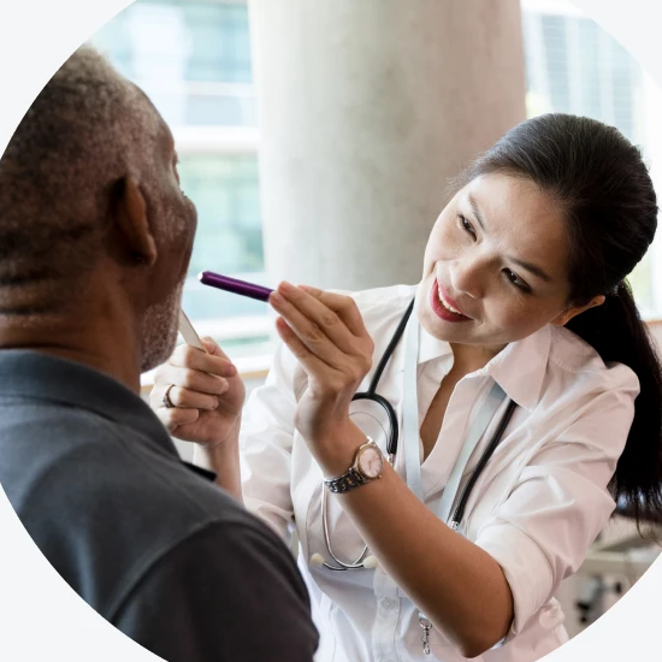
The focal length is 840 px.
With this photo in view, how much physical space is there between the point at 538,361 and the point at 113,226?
20.8 inches

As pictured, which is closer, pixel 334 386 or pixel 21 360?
pixel 21 360

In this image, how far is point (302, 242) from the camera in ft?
3.08

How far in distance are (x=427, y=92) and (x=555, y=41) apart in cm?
18

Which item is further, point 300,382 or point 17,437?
point 300,382

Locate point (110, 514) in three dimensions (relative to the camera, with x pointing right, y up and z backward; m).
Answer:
(-0.14, -0.12, -0.55)

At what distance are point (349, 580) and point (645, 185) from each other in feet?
1.72

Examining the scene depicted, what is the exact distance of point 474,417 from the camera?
917 millimetres

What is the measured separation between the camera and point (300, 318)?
71 centimetres

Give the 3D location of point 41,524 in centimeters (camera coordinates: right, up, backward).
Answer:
(-20, -13, -58)

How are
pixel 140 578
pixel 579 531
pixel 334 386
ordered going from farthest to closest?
pixel 579 531, pixel 334 386, pixel 140 578

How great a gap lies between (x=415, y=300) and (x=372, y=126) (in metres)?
0.20

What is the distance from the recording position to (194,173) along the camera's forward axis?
2.71 feet

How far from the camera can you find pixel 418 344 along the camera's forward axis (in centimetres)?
94

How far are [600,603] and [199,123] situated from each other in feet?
2.35

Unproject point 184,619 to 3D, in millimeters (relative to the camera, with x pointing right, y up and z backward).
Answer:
(-95, -186, -550)

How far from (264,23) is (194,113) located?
5.0 inches

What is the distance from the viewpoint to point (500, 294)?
0.85m

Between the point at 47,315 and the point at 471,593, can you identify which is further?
the point at 471,593

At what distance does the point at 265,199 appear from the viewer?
3.03 feet

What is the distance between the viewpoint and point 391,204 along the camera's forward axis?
3.07 ft

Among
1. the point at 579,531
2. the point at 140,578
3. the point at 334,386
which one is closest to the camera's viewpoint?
the point at 140,578

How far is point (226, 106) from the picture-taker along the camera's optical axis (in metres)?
0.97
